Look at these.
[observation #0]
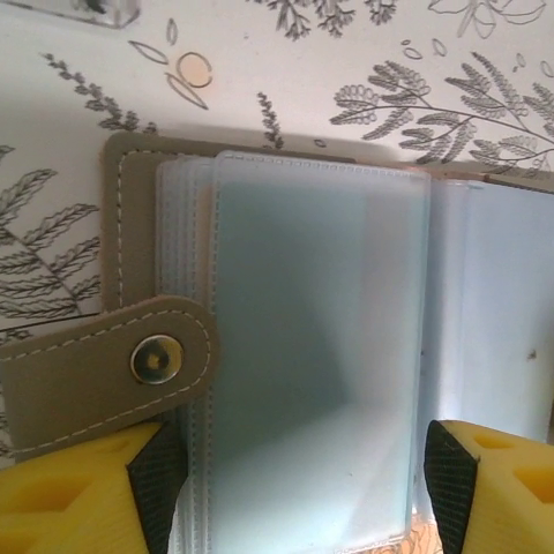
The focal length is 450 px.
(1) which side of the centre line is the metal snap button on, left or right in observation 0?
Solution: left
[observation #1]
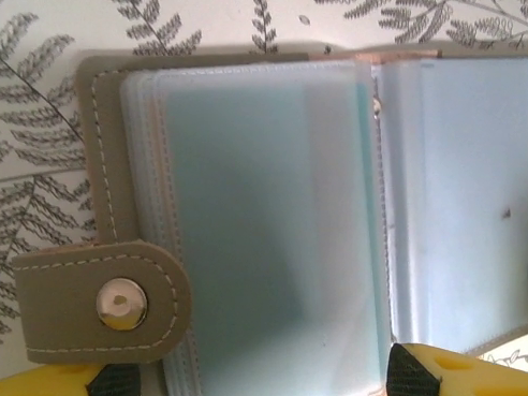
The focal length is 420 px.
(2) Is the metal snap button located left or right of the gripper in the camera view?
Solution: left
